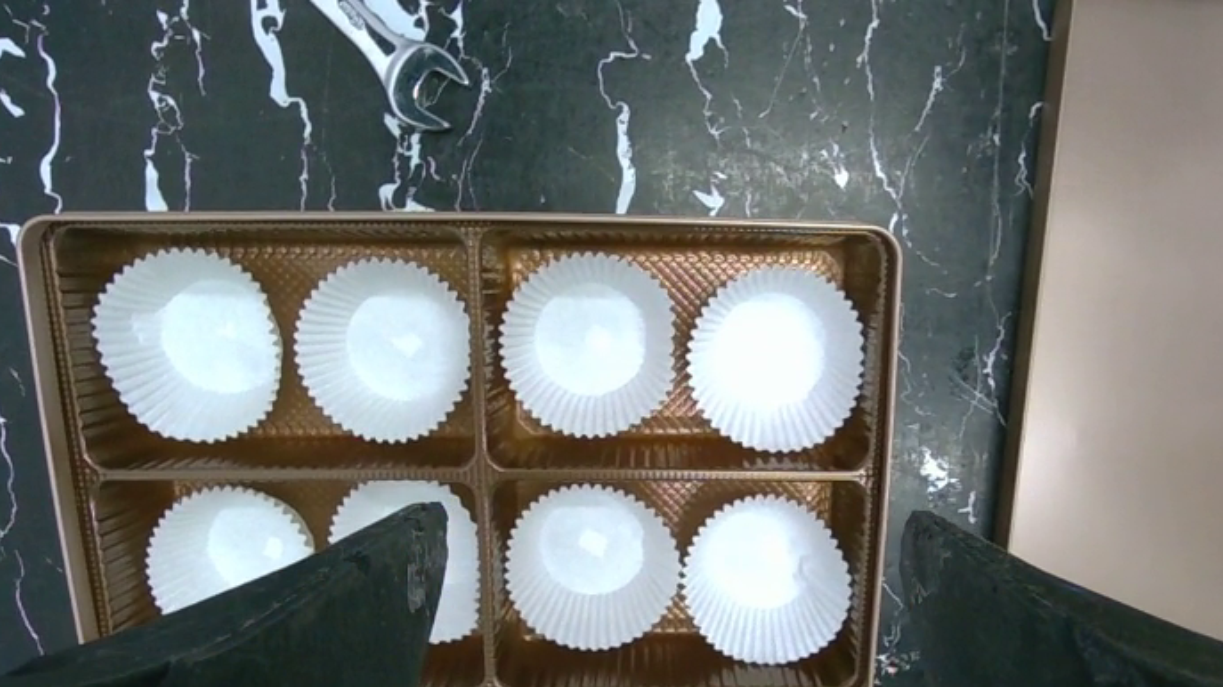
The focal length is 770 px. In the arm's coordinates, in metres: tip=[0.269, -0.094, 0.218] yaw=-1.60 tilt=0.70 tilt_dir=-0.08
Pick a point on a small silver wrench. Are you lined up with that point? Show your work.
Small silver wrench: pixel (404, 61)
Where the gripper would land if lowered vertically: (656, 404)
Error right in the image ≈ -0.103 m
Error up in the image ≈ 0.139 m
Image right, in the arm's axes = (cos(yaw), sin(yaw)) = (cos(-1.60), sin(-1.60)) = (-0.029, -1.000)
Image up, in the arm's axes = (-sin(yaw), cos(yaw)) = (1.000, -0.029)
Move = error right * image right + error up * image up = -0.103 * (-0.029, -1.000) + 0.139 * (1.000, -0.029) = (0.142, 0.099) m
Target = tip + move = (0.269, -0.094) + (0.142, 0.099) = (0.411, 0.005) m
Distance to move = sqrt(0.142^2 + 0.099^2) = 0.173 m
Lined up (within 0.02 m)? 0.173 >= 0.02, so no
